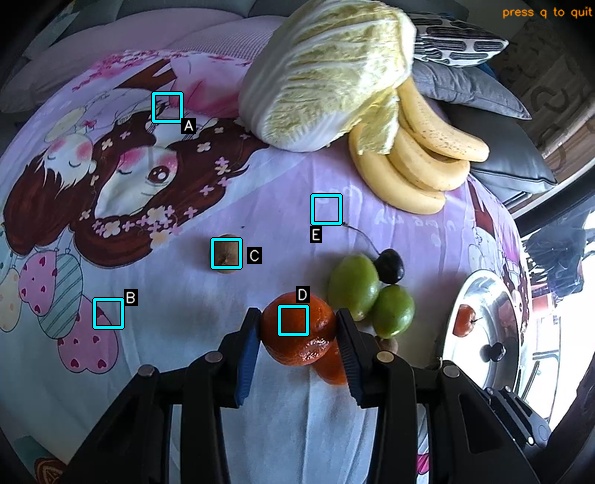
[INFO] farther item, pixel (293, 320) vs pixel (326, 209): Pixel (326, 209)
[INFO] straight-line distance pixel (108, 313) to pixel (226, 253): 10.4 centimeters
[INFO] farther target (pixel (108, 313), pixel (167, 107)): Pixel (167, 107)
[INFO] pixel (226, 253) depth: 14.5 centimeters
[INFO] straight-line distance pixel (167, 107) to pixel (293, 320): 25.9 centimeters
